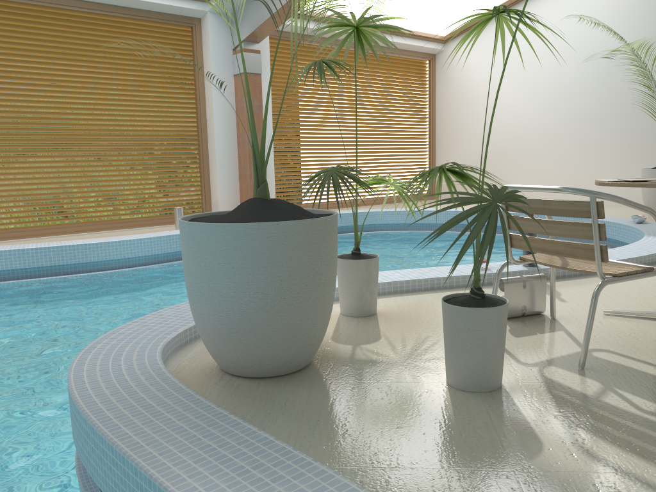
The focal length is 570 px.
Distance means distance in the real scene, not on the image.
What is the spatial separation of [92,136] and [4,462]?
643 centimetres

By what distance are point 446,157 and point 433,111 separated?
1005 mm

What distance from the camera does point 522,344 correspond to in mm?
2625

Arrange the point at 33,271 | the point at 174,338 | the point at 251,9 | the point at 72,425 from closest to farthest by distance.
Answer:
the point at 72,425
the point at 174,338
the point at 33,271
the point at 251,9

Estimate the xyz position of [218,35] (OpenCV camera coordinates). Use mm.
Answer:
(-1605, -3093, 8349)

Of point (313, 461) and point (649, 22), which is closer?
point (313, 461)

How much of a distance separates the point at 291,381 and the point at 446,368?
2.00 ft

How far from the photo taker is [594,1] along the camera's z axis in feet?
30.3

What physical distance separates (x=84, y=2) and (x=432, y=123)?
278 inches

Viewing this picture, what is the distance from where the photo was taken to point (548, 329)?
9.31ft

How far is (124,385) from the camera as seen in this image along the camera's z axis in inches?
80.4

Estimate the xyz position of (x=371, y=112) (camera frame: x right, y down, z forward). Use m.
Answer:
(0.84, -2.61, 11.10)

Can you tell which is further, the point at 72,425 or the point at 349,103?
the point at 349,103

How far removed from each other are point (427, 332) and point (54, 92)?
6.63m

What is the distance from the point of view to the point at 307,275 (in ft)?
7.13

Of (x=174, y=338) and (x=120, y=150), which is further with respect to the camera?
(x=120, y=150)

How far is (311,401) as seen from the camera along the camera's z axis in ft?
6.76

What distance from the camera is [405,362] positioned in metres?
2.43

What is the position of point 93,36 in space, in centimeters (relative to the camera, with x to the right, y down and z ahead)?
(-318, -284, 769)

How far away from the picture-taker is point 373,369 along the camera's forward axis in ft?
7.74

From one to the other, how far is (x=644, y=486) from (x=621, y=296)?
2.21 meters

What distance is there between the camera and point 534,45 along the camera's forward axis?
33.1 feet

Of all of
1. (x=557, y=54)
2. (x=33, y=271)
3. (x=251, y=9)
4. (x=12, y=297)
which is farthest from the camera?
(x=557, y=54)
